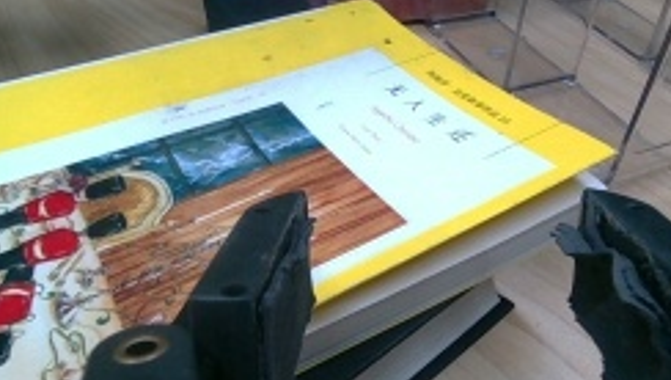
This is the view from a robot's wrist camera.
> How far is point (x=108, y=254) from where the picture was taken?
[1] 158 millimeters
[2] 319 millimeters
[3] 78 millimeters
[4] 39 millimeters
1
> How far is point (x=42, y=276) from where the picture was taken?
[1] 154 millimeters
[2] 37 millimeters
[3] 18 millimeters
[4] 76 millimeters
1
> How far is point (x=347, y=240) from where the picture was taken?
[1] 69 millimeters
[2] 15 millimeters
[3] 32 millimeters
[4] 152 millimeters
4
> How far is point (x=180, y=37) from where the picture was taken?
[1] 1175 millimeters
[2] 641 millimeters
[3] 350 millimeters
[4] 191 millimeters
3
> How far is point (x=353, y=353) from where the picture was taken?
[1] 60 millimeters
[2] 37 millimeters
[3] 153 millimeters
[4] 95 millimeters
3
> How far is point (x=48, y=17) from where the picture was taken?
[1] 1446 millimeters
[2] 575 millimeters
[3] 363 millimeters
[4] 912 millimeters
3
